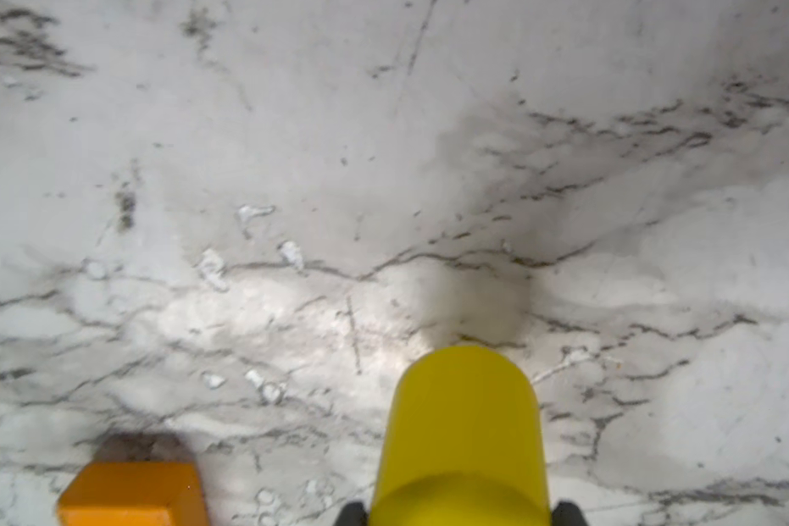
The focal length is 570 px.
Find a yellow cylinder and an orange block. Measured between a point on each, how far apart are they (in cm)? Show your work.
Yellow cylinder: pixel (458, 509), depth ≈ 8.2 cm
Orange block: pixel (136, 523), depth ≈ 13.5 cm
Offset in the image plane ≈ 8.3 cm
Depth offset = 13.5 - 8.2 = 5.3 cm
Total distance = √(offset in the image plane² + depth offset²) = √(8.3² + 5.3²) = 9.8 cm
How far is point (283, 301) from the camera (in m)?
0.130
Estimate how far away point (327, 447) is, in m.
0.144
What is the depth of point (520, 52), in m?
0.109
